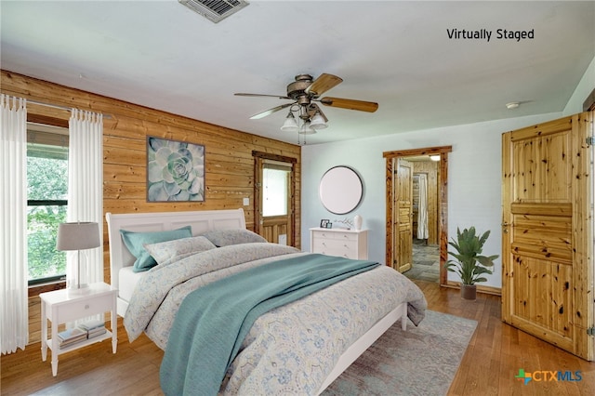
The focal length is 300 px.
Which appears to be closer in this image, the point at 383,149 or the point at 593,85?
the point at 593,85

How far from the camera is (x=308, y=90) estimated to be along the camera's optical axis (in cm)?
230

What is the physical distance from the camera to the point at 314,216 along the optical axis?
19.5 feet

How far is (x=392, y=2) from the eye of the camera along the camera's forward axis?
1685 millimetres

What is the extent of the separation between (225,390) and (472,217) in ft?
13.3

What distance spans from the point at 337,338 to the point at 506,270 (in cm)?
249

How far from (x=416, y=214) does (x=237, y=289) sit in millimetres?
7751

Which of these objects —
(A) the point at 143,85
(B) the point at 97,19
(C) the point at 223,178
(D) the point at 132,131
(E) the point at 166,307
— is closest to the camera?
(B) the point at 97,19

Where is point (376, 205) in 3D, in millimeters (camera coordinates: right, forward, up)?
(1381, 5219, -137)

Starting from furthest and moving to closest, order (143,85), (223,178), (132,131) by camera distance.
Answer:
(223,178), (132,131), (143,85)

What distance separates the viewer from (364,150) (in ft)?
17.6

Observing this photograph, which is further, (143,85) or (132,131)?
(132,131)

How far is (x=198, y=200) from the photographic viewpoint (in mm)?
4164

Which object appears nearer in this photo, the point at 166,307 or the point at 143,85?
the point at 166,307

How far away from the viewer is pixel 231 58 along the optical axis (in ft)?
7.72

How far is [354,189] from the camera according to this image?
5438 mm

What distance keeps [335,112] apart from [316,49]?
158 cm

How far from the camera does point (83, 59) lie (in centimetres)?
239

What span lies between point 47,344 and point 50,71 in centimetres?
229

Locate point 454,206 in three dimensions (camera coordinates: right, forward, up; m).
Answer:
(2.35, 4.51, -0.13)

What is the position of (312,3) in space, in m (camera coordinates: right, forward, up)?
(0.09, 1.70, 1.10)

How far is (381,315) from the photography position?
92.0 inches

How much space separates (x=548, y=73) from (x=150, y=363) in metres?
4.19
